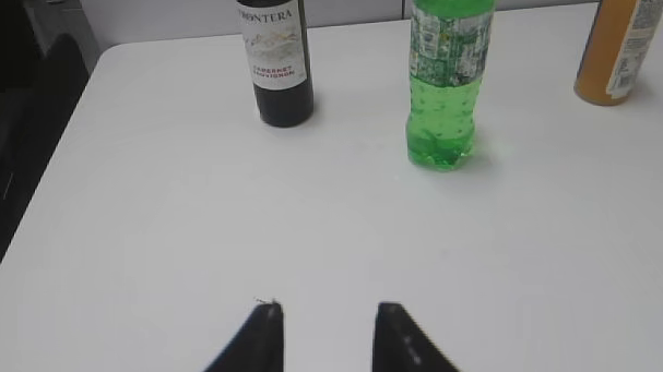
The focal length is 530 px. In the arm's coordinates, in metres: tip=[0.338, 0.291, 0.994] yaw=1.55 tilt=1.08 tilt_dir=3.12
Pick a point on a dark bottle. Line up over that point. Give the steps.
Dark bottle: at (275, 44)
Where the gripper would land: below the image
Error right in the image ≈ -0.041 m
Error up in the image ≈ 0.367 m
Image right, in the arm's axes = (cos(yaw), sin(yaw)) = (cos(1.55), sin(1.55)) = (0.021, 1.000)
Image up, in the arm's axes = (-sin(yaw), cos(yaw)) = (-1.000, 0.021)
Move = error right × image right + error up × image up = -0.041 × (0.021, 1.000) + 0.367 × (-1.000, 0.021) = (-0.368, -0.033) m
Target = tip + move = (0.338, 0.291) + (-0.368, -0.033) = (-0.030, 0.258) m
Distance to move = √((-0.368)² + (-0.033)²) = 0.369 m
Lined up before moving (within 0.02 m)? 0.369 ≥ 0.02, so no
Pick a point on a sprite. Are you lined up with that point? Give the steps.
Sprite: at (447, 64)
Where the gripper would land: below the image
Error right in the image ≈ 0.095 m
Error up in the image ≈ 0.292 m
Image right, in the arm's axes = (cos(yaw), sin(yaw)) = (cos(1.55), sin(1.55)) = (0.021, 1.000)
Image up, in the arm's axes = (-sin(yaw), cos(yaw)) = (-1.000, 0.021)
Move = error right × image right + error up × image up = 0.095 × (0.021, 1.000) + 0.292 × (-1.000, 0.021) = (-0.290, 0.101) m
Target = tip + move = (0.338, 0.291) + (-0.290, 0.101) = (0.048, 0.392) m
Distance to move = √((-0.290)² + 0.101²) = 0.307 m
Lined up (within 0.02 m)? 0.307 ≥ 0.02, so no
